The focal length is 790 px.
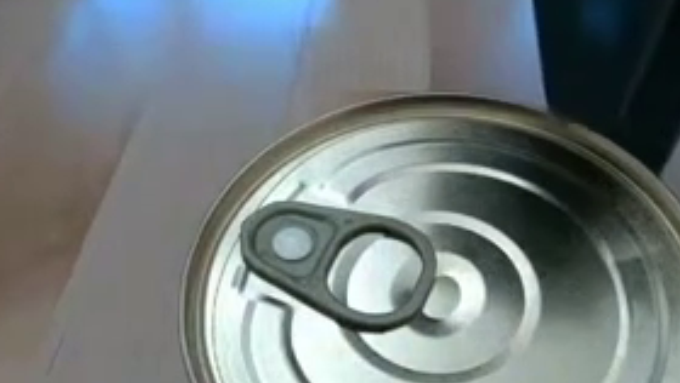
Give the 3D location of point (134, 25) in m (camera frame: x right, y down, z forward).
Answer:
(-0.072, -0.057, 0.294)

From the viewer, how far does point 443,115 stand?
0.14 metres

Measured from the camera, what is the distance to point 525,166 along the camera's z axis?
135 mm

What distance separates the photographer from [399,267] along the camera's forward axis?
0.406 feet

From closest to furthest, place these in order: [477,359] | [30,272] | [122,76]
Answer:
[477,359] < [30,272] < [122,76]

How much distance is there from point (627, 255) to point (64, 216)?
0.481 feet

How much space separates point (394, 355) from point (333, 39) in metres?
0.19

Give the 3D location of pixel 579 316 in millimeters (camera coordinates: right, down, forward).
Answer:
(37, 19, 117)

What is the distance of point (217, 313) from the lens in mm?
117

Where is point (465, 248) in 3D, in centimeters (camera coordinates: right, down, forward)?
(2.0, 0.9, 12.6)

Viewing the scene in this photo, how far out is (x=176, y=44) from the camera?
281 mm

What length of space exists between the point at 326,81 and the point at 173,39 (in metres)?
0.06

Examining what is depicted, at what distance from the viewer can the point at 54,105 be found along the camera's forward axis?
0.25 m

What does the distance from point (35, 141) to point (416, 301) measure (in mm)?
159

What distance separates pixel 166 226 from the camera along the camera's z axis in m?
0.21

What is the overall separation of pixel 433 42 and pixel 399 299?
0.18m

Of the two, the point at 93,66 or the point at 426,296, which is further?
the point at 93,66

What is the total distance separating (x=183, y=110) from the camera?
250 millimetres

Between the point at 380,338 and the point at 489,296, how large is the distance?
0.061ft

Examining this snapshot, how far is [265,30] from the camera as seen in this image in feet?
0.95

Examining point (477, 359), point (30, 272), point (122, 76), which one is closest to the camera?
point (477, 359)
